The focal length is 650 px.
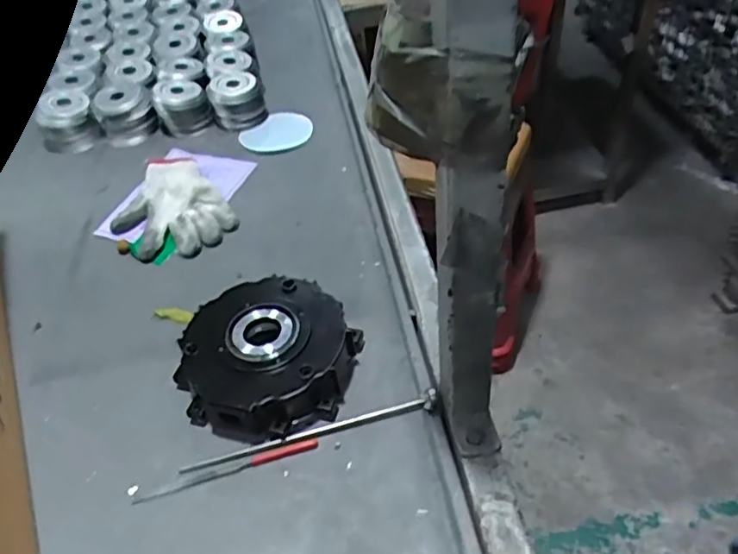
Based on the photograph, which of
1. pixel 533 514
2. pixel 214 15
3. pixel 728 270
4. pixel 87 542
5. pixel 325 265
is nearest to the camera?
pixel 87 542

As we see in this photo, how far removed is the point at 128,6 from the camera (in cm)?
125.2

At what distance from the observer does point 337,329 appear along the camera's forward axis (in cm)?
65.5

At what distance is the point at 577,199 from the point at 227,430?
156.3 cm

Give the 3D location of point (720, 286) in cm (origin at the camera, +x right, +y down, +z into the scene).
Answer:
(93.0, 2.6, 170.8)

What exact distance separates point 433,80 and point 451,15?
40mm

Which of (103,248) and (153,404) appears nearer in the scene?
(153,404)

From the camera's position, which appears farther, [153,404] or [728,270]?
[728,270]

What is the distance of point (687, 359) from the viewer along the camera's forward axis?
62.55 inches

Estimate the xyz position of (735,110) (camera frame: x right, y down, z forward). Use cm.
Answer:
(113.6, -51.6, 199.8)

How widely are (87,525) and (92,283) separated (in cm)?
32.3

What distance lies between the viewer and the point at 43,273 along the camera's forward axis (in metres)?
0.811

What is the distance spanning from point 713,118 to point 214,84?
5.592ft

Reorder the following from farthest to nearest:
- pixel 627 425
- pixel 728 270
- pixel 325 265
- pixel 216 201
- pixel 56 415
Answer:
pixel 728 270
pixel 627 425
pixel 216 201
pixel 325 265
pixel 56 415

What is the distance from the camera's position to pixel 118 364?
28.33 inches

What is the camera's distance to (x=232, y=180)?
0.930 meters

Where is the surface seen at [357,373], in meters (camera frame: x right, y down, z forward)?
(-0.012, 0.100, 0.672)

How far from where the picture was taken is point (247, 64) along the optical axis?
3.393ft

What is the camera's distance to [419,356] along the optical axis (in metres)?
0.683

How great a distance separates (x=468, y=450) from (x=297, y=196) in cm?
44.4

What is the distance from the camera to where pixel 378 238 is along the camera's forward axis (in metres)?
0.817

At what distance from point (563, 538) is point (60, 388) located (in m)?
1.001
